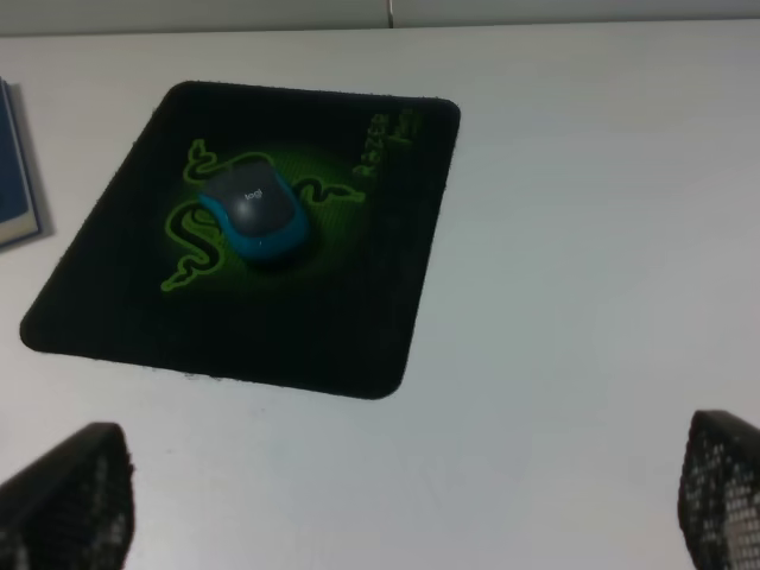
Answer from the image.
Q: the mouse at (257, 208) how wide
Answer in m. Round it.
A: about 0.05 meters
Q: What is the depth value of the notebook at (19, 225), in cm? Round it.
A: about 51 centimeters
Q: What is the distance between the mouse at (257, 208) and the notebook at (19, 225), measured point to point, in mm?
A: about 178 millimeters
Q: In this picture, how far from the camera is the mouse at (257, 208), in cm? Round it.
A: about 46 centimeters
